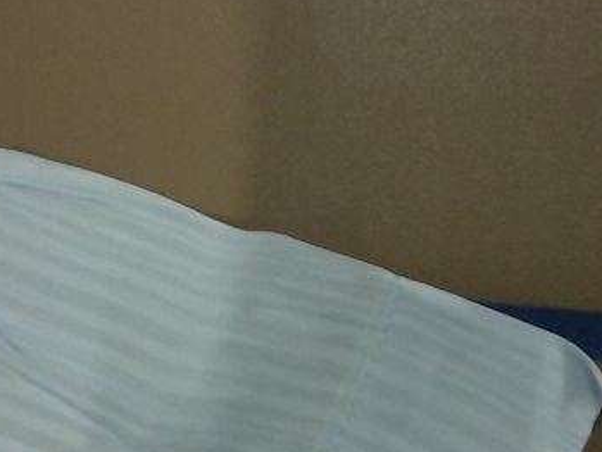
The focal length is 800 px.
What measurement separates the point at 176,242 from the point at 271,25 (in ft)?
0.165

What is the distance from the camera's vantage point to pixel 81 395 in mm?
165

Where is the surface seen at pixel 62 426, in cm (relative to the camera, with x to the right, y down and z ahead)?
(-4.8, 4.1, 16.4)

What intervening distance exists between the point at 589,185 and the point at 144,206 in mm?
92

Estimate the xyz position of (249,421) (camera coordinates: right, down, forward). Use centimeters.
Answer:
(-1.0, 4.0, 16.0)

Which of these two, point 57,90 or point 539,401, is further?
point 57,90

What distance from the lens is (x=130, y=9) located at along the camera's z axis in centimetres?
17.5

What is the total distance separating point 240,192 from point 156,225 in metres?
0.019

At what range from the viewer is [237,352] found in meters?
0.162

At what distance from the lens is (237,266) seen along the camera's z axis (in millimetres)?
164

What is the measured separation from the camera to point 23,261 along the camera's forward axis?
170mm

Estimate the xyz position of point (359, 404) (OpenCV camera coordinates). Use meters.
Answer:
(0.012, 0.036, 0.158)

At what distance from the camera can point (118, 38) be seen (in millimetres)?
175

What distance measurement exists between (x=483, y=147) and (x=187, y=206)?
6.3 cm

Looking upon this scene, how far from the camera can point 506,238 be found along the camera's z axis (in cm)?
16.0

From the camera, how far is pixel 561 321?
0.157m

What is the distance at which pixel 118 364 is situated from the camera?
0.165 meters

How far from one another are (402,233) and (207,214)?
0.134 ft

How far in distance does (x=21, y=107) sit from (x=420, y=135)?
8.5 centimetres
